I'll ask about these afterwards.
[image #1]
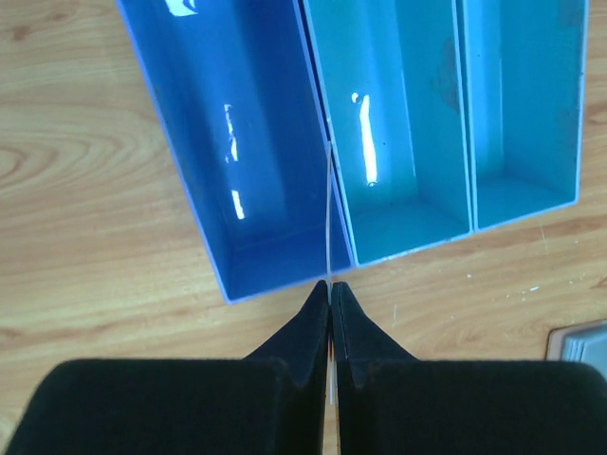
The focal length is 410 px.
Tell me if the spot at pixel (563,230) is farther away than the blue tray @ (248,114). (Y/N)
Y.
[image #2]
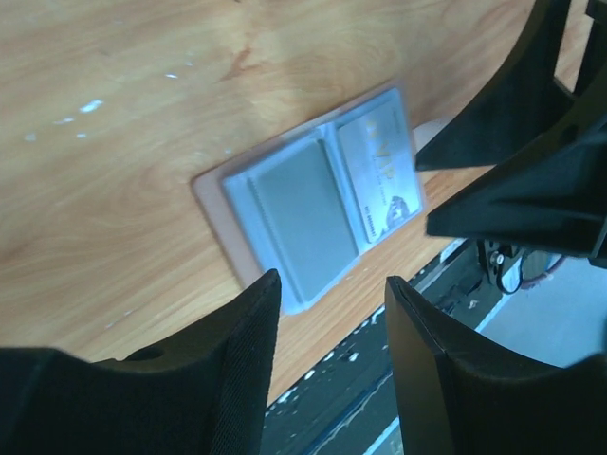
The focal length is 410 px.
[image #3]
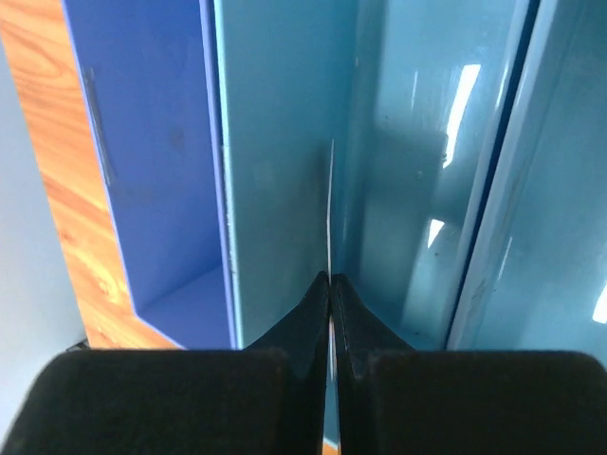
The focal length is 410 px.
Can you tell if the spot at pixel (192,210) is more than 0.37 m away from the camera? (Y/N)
N.
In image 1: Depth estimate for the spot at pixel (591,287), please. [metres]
0.360
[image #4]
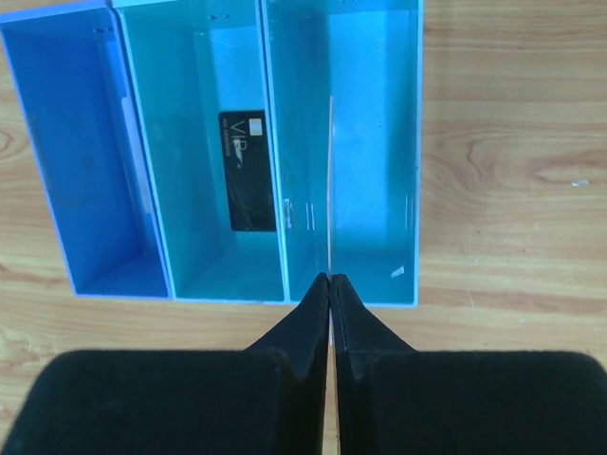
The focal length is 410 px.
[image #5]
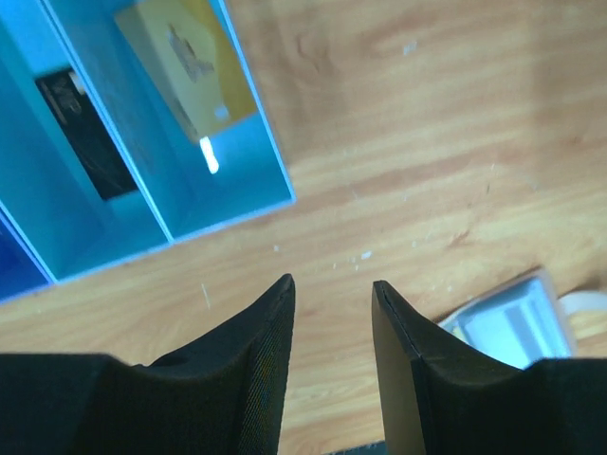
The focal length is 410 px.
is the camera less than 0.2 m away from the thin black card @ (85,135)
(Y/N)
N.
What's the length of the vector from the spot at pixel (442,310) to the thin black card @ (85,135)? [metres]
0.302
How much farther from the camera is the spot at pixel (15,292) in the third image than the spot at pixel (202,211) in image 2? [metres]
0.238
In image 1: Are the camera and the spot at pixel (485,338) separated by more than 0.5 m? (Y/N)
N.
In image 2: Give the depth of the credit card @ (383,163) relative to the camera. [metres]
0.275
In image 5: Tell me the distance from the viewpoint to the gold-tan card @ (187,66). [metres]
0.263
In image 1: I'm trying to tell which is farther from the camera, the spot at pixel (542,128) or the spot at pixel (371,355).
spot at pixel (542,128)
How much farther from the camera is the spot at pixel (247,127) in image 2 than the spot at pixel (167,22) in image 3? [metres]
0.061
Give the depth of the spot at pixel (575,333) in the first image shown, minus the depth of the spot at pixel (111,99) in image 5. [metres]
0.149
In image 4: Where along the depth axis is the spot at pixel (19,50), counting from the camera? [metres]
0.246
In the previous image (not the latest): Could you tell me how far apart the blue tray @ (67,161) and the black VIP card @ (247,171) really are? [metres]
0.113
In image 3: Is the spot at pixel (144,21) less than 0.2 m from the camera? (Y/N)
Y.
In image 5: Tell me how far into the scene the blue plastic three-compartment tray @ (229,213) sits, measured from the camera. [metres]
0.243
